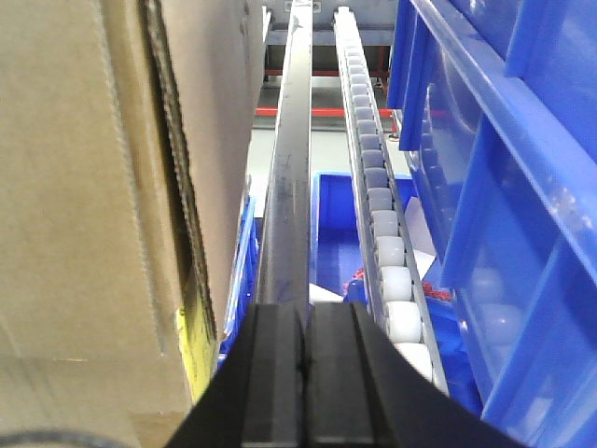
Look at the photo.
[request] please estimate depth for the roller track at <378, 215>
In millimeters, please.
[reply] Roughly 436 millimeters
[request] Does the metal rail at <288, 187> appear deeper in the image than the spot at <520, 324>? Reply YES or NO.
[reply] YES
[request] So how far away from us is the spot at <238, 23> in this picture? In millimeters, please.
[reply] Roughly 276 millimeters
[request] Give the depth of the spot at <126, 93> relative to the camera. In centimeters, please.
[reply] Roughly 13 centimeters
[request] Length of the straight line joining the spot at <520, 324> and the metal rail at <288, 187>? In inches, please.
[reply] Roughly 9 inches
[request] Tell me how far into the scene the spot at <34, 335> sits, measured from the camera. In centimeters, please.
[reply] Roughly 16 centimeters
